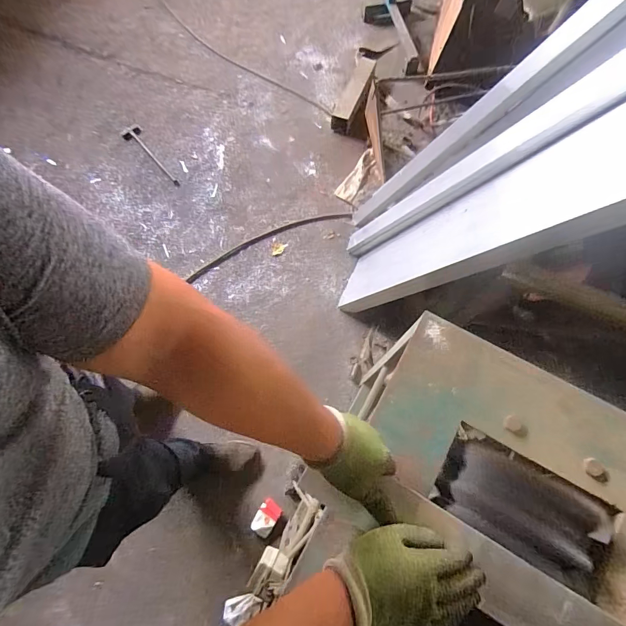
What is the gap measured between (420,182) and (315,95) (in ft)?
2.905

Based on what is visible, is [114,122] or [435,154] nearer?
[435,154]

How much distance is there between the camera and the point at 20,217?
243 millimetres

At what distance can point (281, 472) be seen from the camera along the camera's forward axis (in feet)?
4.178

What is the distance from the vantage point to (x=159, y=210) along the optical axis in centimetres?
161.9

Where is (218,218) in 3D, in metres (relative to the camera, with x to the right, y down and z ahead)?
(-0.398, -0.398, 1.611)

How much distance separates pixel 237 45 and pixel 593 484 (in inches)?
85.97

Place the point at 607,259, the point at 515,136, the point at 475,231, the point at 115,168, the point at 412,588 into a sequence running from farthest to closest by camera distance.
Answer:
1. the point at 115,168
2. the point at 607,259
3. the point at 475,231
4. the point at 515,136
5. the point at 412,588

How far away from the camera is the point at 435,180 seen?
44.32 inches

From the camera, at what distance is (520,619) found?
1.599 feet

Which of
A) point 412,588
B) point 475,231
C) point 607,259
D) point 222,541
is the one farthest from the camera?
point 222,541

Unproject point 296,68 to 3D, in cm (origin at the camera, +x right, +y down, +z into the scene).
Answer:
(-7.8, -117.4, 183.5)

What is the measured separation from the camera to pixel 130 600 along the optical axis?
1.226 metres

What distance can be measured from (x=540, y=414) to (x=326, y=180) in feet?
4.202

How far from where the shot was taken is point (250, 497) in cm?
127.0

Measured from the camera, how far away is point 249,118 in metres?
1.758

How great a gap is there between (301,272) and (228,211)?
1.397 feet

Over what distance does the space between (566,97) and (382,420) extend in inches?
29.52

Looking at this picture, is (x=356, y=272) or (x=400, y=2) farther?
(x=400, y=2)

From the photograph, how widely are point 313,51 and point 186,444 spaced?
1.862 metres

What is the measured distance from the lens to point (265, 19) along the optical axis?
190.7 cm

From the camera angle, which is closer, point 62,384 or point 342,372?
point 62,384

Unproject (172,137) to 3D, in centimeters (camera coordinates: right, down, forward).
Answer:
(-63.2, -78.8, 172.0)
